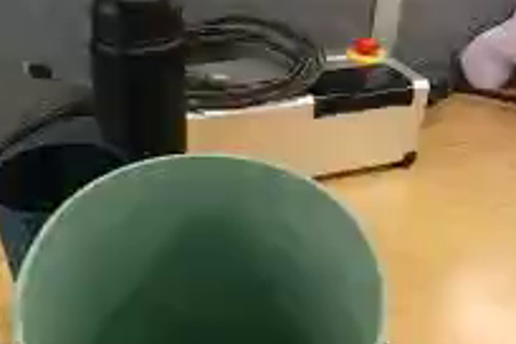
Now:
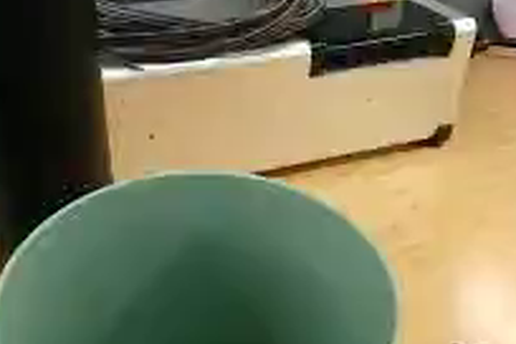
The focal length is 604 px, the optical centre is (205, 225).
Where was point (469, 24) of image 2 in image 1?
[424, 83]
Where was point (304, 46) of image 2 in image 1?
[309, 98]
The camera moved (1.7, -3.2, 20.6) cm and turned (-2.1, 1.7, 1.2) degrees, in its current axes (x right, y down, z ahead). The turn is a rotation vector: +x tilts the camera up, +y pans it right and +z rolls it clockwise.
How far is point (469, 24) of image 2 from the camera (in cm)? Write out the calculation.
Match in image 1: (424, 83)
Lens distortion: small
Corrected for the turn = (424, 83) rotated by (2.1, -1.7, -1.2) degrees = (403, 57)
Parallax in x = 403 − 469 = -66 px
Pixels from centre = 403 − 205 = 198 px
Depth = (focal length × move right − pixels from centre × move ahead) ÷ parallax = (604 × 1.7 − 198 × 20.6) ÷ (-66) = (1026.8 − 4078.8) ÷ (-66) = -3052 ÷ (-66) = 46.2 cm
